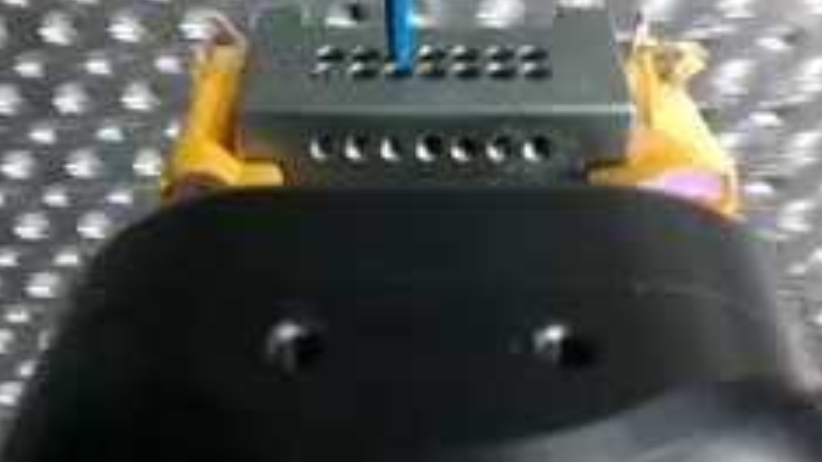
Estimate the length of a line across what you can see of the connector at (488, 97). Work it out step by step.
Actual size: about 4.7 cm
Opposite edges: (239, 95), (631, 99)
Size in the image = sqrt((631 - 239)^2 + (99 - 95)^2) = 392 px
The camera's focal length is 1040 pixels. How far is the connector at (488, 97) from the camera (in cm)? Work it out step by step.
Distance from the camera = focal length * actual size / size in the image = 1040 * 4.7 / 392 = 12.5 cm
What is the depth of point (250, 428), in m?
0.07
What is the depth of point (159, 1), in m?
0.28
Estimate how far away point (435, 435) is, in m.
0.07
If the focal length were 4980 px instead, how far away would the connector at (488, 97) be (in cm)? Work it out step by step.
Distance from the camera = focal length * actual size / size in the image = 4980 * 4.7 / 392 = 59.7 cm
